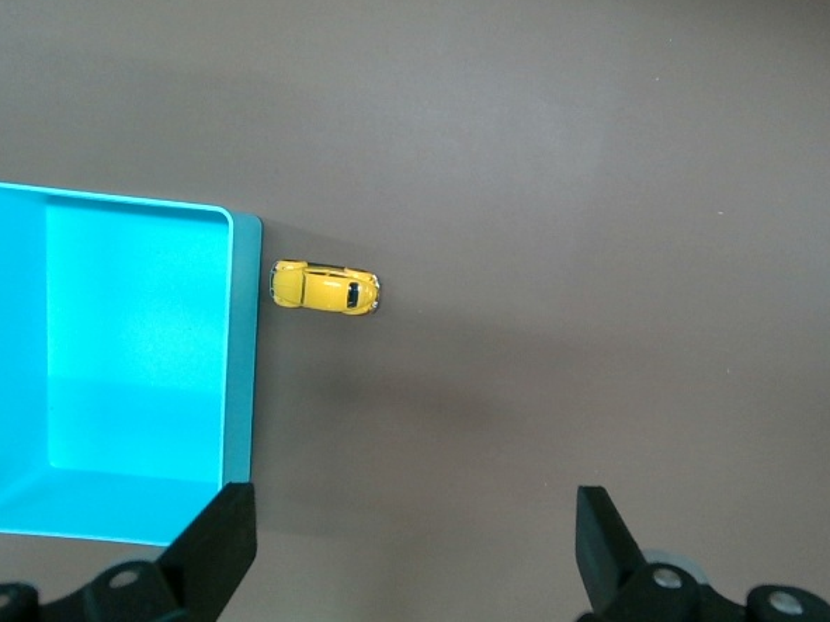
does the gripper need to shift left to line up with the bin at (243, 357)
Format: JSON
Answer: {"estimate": true}
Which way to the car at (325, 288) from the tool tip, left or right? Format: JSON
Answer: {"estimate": "left"}
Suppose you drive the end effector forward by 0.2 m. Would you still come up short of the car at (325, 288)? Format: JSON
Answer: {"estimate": true}
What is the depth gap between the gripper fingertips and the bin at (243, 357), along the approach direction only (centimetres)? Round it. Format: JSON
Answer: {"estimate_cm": 37}
